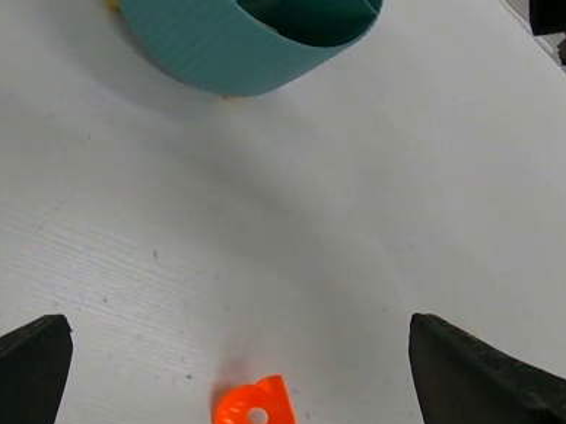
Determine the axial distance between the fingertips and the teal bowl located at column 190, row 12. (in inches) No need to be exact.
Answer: 8in along the approach axis.
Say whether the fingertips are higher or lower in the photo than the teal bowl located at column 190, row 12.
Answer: The fingertips are lower in the photo.
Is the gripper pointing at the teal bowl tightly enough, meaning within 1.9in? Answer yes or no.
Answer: Yes.
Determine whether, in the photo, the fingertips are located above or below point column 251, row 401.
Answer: In the photo, the fingertips are above point column 251, row 401.
